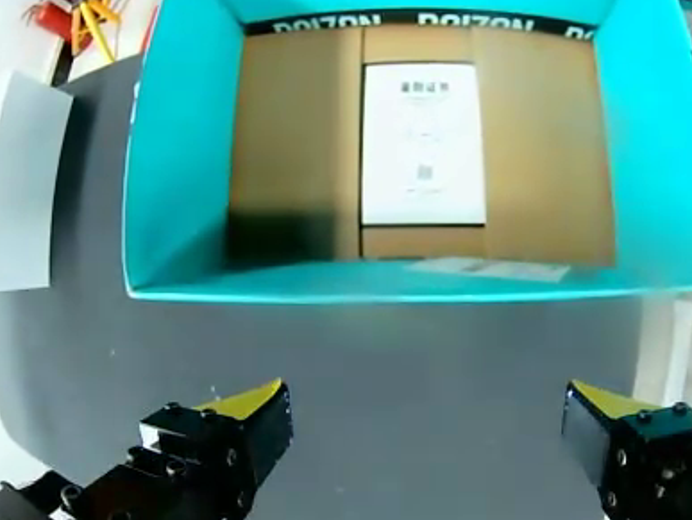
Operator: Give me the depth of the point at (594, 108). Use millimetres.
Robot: ~299 mm
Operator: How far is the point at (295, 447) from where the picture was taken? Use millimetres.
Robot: ~374 mm
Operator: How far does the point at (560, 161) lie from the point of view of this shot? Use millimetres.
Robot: ~310 mm
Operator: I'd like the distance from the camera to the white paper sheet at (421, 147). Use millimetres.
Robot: ~340 mm
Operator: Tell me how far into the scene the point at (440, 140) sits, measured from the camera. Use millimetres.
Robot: ~336 mm
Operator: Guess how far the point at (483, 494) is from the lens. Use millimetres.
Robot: ~335 mm
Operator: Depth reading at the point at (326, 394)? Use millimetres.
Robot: ~365 mm
